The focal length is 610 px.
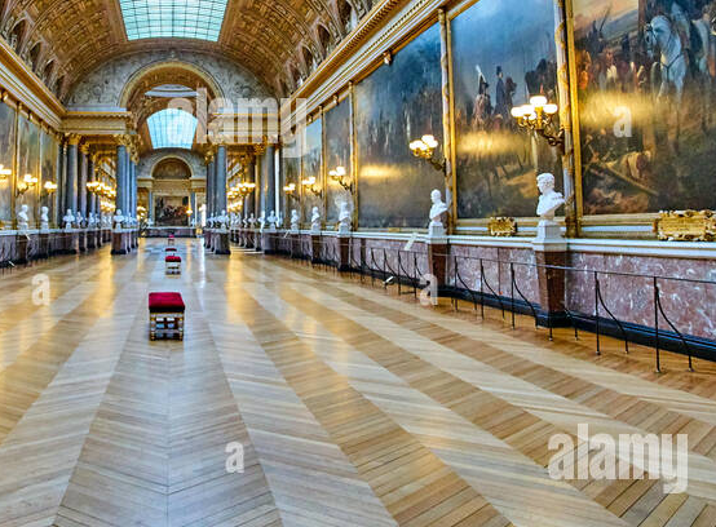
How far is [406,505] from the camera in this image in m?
3.77

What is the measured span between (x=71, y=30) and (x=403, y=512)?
108ft

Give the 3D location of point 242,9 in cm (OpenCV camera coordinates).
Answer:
(-646, -1377, 3090)

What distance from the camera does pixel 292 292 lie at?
50.4 feet

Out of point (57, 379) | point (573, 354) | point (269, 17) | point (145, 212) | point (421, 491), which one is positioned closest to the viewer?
point (421, 491)

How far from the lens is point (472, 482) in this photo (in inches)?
167

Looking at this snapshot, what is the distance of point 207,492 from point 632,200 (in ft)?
27.7

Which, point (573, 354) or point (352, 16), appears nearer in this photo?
point (573, 354)

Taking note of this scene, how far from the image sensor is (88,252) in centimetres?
3635

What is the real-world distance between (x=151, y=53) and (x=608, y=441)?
38.2m

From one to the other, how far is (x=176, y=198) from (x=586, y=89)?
2648 inches

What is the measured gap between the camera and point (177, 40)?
36794 millimetres

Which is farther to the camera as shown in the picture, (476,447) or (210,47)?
(210,47)

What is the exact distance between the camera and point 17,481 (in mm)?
3604

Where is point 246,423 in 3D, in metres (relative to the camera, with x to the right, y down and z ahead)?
(-0.98, 1.25, 5.07)

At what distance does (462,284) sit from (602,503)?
11.2m

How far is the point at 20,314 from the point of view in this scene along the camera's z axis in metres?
10.2

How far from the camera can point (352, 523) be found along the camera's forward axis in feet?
11.4

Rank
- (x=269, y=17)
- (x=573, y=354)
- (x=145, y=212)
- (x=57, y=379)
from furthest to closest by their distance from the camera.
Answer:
1. (x=145, y=212)
2. (x=269, y=17)
3. (x=573, y=354)
4. (x=57, y=379)

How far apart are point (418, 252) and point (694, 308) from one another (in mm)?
8930

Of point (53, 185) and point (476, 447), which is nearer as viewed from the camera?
point (476, 447)

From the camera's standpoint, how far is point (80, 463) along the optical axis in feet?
13.0

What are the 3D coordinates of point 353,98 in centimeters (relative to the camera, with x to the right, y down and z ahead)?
(-46, -639, 2310)
